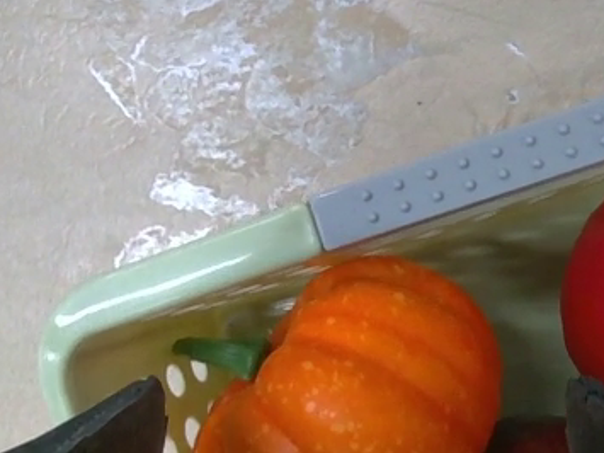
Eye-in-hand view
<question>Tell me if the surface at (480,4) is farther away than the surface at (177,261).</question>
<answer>Yes</answer>
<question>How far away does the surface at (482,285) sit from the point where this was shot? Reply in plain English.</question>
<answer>The surface at (482,285) is at a depth of 21.3 centimeters.</answer>
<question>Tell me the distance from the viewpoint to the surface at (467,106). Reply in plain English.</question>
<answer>Seen from the camera, the surface at (467,106) lies at a depth of 21.4 centimeters.</answer>
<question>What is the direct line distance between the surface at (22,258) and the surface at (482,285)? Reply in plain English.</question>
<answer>The segment joining the surface at (22,258) and the surface at (482,285) has a length of 14.5 centimeters.</answer>
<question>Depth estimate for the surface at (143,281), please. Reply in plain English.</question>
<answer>In this image, the depth of the surface at (143,281) is roughly 14.7 centimeters.</answer>
